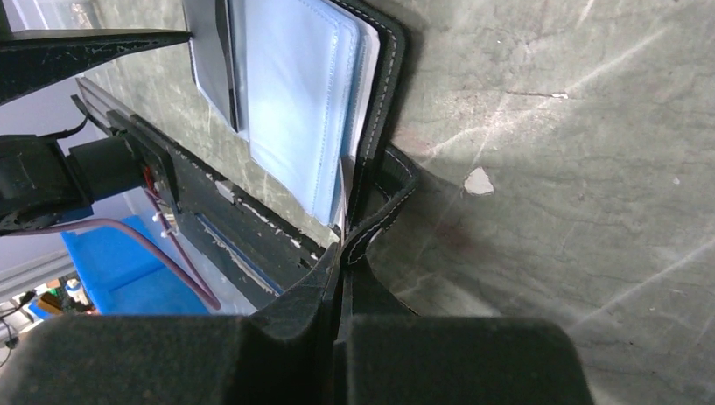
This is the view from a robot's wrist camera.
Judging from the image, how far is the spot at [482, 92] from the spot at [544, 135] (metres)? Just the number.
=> 0.020
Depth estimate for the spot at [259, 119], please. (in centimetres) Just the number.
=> 17.8
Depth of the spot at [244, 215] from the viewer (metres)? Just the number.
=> 0.279
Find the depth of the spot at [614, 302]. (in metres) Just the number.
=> 0.098
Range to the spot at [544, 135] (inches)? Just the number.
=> 3.7
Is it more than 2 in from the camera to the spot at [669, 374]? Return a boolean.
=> True
